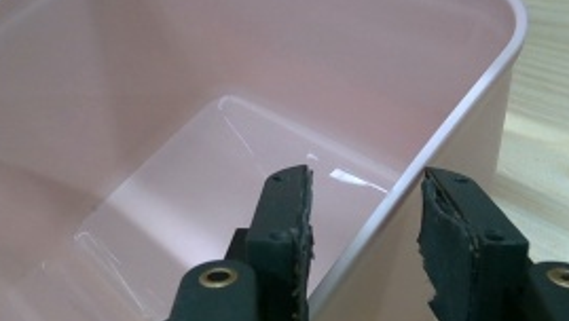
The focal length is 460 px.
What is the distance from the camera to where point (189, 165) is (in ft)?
0.98

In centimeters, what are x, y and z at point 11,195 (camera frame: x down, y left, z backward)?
(1.9, 14.3, -25.6)

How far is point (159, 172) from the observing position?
30.3 centimetres

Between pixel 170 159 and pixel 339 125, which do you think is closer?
pixel 339 125

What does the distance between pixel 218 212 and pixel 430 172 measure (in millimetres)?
193

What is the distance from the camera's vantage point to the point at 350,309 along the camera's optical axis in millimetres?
96

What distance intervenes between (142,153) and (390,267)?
0.758 feet

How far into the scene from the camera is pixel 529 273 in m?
0.07

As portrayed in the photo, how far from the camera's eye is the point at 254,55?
0.28 m

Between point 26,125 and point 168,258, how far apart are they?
100 millimetres

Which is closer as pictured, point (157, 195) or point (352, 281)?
point (352, 281)

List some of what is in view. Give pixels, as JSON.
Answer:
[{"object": "box wall", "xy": [472, 100]}]

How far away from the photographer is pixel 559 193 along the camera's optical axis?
0.717 feet

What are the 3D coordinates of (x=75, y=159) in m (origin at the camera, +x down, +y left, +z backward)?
(0.000, 0.119, -0.275)

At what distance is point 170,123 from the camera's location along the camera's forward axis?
1.028 ft

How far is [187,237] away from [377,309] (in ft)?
0.55

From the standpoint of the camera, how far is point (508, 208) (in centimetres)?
22.2

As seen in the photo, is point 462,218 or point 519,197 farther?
point 519,197
